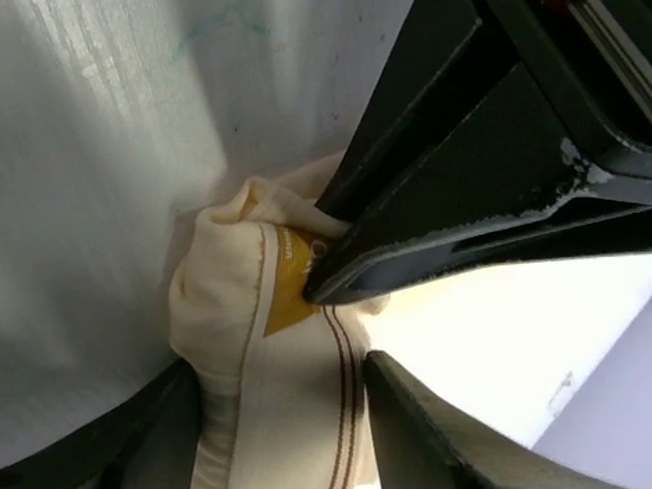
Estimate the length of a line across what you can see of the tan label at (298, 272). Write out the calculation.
True span: about 2.3 cm
Opposite edges: (293, 324), (303, 232)
Apparent span = sqrt((303 - 293)^2 + (324 - 232)^2) = 93 px
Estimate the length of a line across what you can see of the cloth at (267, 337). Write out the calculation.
True span: about 4.9 cm
Opposite edges: (175, 349), (362, 325)
Apparent span = sqrt((362 - 175)^2 + (349 - 325)^2) = 189 px
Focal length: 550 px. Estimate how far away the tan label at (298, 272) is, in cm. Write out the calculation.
Depth = focal length * true span / apparent span = 550 * 2.3 / 93 = 13.6 cm
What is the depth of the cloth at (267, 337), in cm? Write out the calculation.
Depth = focal length * true span / apparent span = 550 * 4.9 / 189 = 14.3 cm
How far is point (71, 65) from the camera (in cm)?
9.3
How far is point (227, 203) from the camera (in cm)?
14.1
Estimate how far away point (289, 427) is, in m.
0.133
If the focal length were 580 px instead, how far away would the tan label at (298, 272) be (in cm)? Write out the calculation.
Depth = focal length * true span / apparent span = 580 * 2.3 / 93 = 14.3 cm
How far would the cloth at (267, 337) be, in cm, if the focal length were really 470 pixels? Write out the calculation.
Depth = focal length * true span / apparent span = 470 * 4.9 / 189 = 12.2 cm
